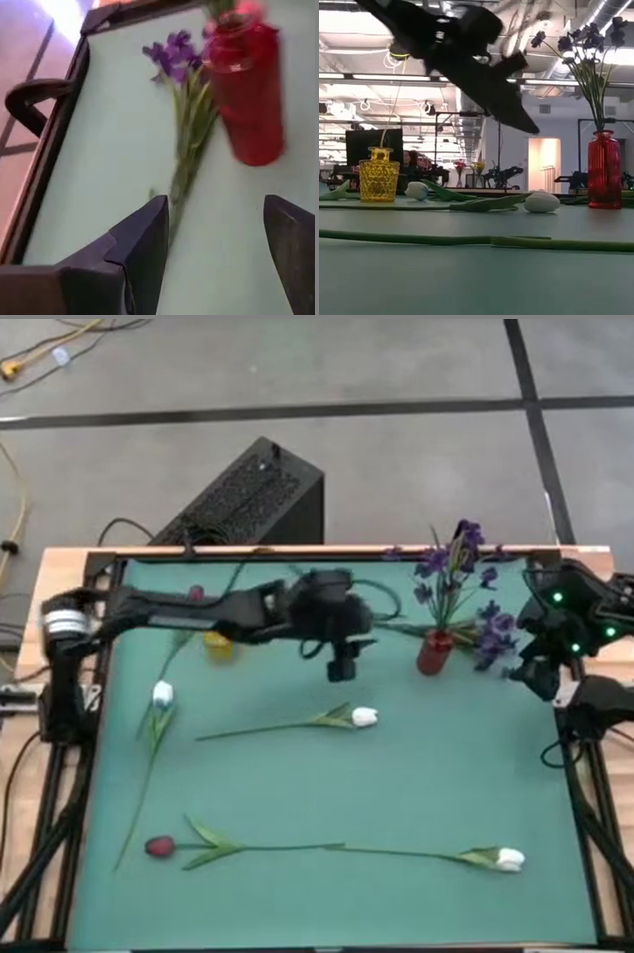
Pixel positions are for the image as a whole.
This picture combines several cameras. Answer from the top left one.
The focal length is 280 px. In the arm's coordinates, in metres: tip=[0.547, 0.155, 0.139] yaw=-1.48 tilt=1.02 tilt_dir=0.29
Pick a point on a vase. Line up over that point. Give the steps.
Vase: pixel (253, 97)
Spot straight below the gripper: (258, 284)
Error right in the image: about 0.021 m
Error up in the image: about 0.099 m
Image right, in the arm's axes = (cos(yaw), sin(yaw)) = (cos(-1.48), sin(-1.48)) = (0.091, -0.996)
Image up, in the arm's axes = (-sin(yaw), cos(yaw)) = (0.996, 0.091)
Move = error right * image right + error up * image up = 0.021 * (0.091, -0.996) + 0.099 * (0.996, 0.091) = (0.101, -0.012) m
Goal = tip + move = (0.547, 0.155) + (0.101, -0.012) = (0.648, 0.143) m
Distance to move = sqrt(0.101^2 + (-0.012)^2) = 0.102 m
Lined up before the move (within 0.02 m)? 0.102 >= 0.02, so no
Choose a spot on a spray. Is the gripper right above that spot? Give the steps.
Spray: pixel (183, 105)
Spot straight below the gripper: (258, 284)
Error right in the image: about -0.052 m
Error up in the image: about 0.178 m
Image right, in the arm's axes = (cos(yaw), sin(yaw)) = (cos(-1.48), sin(-1.48)) = (0.091, -0.996)
Image up, in the arm's axes = (-sin(yaw), cos(yaw)) = (0.996, 0.091)
Move = error right * image right + error up * image up = -0.052 * (0.091, -0.996) + 0.178 * (0.996, 0.091) = (0.173, 0.068) m
Goal = tip + move = (0.547, 0.155) + (0.173, 0.068) = (0.720, 0.223) m
Distance to move = sqrt(0.173^2 + 0.068^2) = 0.186 m
Lined up (within 0.02 m)? 0.186 >= 0.02, so no
